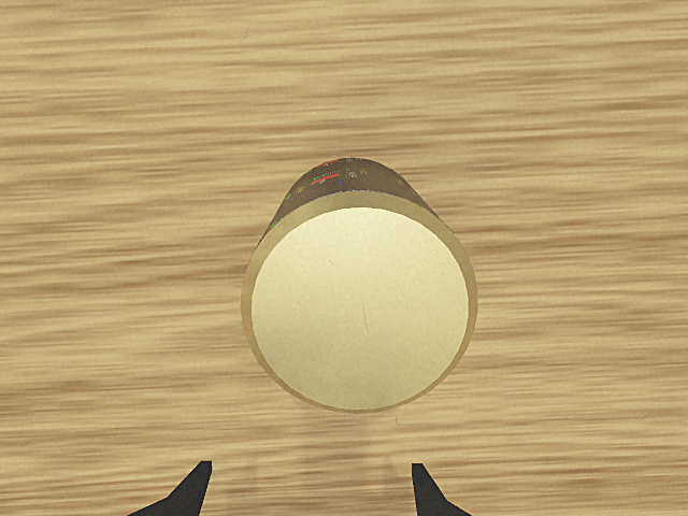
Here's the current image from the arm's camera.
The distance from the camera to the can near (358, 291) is 15.7 centimeters.
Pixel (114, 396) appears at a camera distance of 28.9 centimeters.
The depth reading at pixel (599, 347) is 28.4 centimeters.
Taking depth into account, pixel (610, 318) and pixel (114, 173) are 26.6 centimeters apart.
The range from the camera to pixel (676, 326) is 28.1 centimeters.
